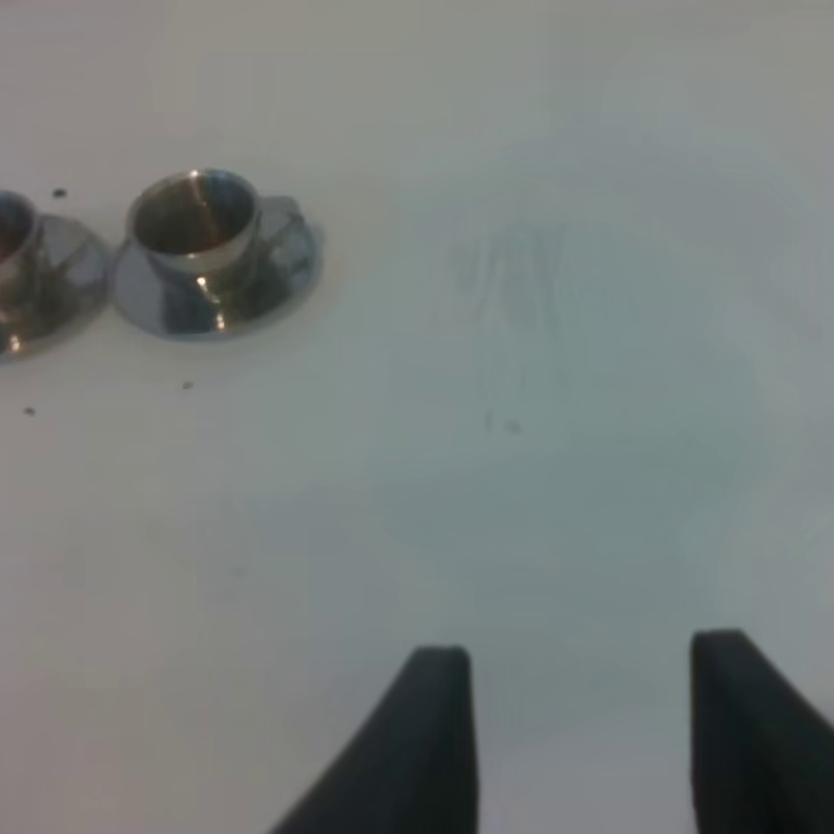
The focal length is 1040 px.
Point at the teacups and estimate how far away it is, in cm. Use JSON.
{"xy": [211, 240], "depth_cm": 48.9}
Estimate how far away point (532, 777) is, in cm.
34.3
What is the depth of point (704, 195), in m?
0.517
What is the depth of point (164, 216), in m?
0.481
